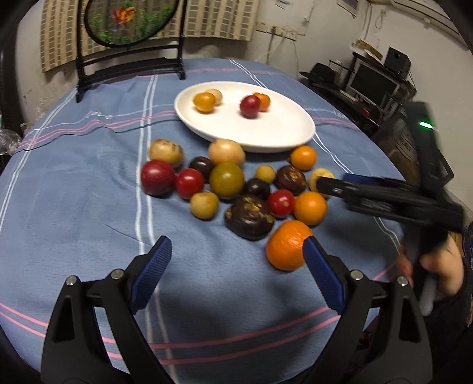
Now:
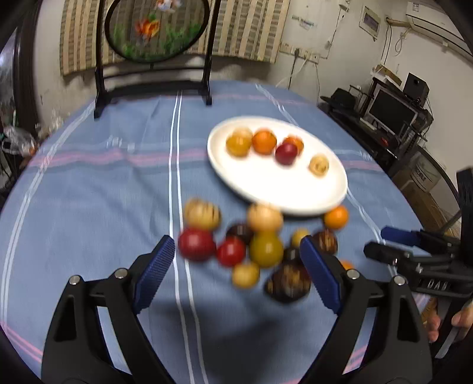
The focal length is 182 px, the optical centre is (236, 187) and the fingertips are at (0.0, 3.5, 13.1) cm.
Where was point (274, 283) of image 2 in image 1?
[234, 213]
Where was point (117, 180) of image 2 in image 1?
[94, 142]
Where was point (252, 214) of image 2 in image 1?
[212, 147]
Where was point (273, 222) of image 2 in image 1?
[233, 154]
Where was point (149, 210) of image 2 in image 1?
[119, 159]
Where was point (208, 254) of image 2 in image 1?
[168, 185]
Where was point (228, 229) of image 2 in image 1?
[189, 164]
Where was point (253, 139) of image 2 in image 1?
[218, 96]
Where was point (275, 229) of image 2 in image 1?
[236, 161]
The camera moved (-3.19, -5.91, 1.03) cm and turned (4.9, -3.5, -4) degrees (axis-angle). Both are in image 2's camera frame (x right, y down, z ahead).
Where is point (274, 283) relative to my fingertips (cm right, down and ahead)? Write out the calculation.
In image 1: (234, 213)
Lens distortion: too large to triangulate
Depth by eye ≈ 15.9 cm
Right of the camera ≈ 3.8 cm
Down from the camera ≈ 9.5 cm
Offset = (right, down, depth) − fingertips = (3.8, 9.5, 15.9) − (0.0, 3.5, 13.1) = (3.8, 6.0, 2.8) cm
Would closing now pinch that exact spot? no
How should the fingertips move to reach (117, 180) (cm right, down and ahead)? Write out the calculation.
In image 1: (94, 142)
Lens distortion: too large to triangulate
Depth by eye ≈ 22.6 cm
Right of the camera ≈ -17.4 cm
Down from the camera ≈ -1.0 cm
Offset = (right, down, depth) − fingertips = (-17.4, -1.0, 22.6) − (0.0, 3.5, 13.1) = (-17.4, -4.5, 9.5) cm
Would closing now pinch that exact spot? no
